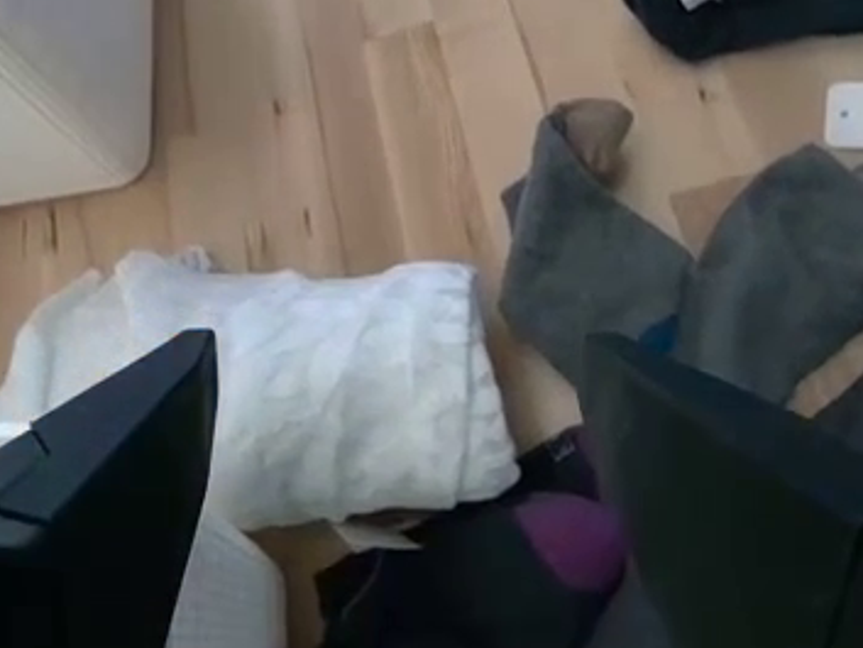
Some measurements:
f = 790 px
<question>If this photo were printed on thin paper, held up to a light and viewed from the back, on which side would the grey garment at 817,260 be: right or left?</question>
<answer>left</answer>
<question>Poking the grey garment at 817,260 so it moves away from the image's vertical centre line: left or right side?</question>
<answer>left</answer>
